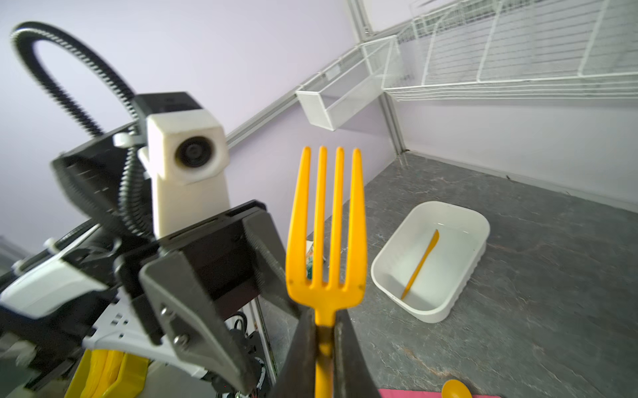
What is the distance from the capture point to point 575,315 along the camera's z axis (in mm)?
344

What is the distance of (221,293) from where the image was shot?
0.164 m

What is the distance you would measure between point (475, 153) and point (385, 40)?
0.392 metres

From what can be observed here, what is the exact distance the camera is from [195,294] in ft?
0.391

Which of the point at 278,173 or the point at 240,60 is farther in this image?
the point at 278,173

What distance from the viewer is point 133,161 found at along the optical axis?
0.144m

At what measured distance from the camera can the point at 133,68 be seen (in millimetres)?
497

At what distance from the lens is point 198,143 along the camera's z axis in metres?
0.118

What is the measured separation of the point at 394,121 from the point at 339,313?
0.851 metres

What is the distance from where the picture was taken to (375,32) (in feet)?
2.213

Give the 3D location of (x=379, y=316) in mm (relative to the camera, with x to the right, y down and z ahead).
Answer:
(122, 251, 477)

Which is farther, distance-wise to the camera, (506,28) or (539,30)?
(506,28)

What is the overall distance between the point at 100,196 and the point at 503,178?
75.4cm

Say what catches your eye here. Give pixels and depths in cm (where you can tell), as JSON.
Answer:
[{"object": "white tub", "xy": [459, 276]}, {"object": "knife", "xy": [418, 269], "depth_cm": 50.4}]

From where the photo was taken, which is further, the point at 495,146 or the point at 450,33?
the point at 495,146

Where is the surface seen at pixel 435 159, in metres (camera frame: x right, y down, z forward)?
(0.381, -0.102, 0.759)

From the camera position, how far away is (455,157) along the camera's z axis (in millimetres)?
715

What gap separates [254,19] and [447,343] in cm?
79.5
